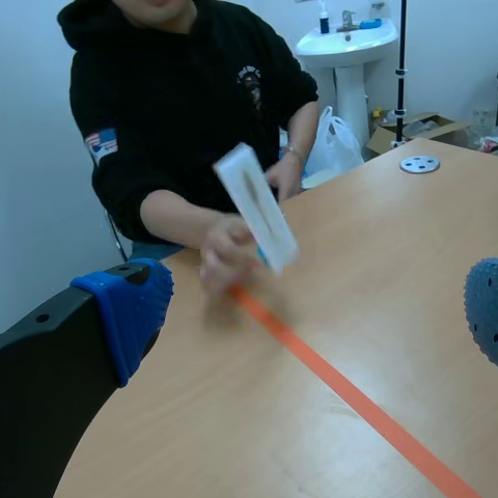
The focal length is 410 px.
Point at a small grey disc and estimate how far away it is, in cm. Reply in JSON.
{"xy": [418, 165], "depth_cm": 81.4}
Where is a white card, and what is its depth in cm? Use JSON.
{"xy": [240, 173], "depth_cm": 41.5}
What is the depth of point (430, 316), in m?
0.482
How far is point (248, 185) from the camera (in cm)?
42.8
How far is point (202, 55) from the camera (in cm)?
76.3
